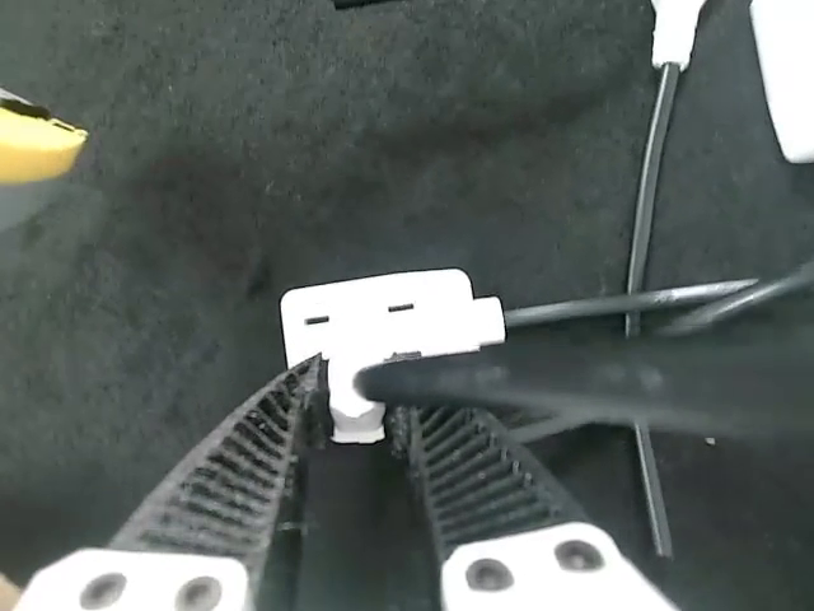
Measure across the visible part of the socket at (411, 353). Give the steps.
Physical span ≈ 4.2 cm
Edges: (328, 366), (504, 339)
Span in pixels = sqrt((504 - 328)^2 + (366 - 339)^2) = 178 px
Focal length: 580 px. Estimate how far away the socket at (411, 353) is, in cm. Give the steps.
Distance = focal length * physical span / span in pixels = 580 * 4.2 / 178 = 13.7 cm
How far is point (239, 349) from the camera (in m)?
0.17
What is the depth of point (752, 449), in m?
0.15
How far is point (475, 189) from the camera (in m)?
0.16
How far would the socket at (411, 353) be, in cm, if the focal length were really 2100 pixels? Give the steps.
Distance = focal length * physical span / span in pixels = 2100 * 4.2 / 178 = 49.6 cm
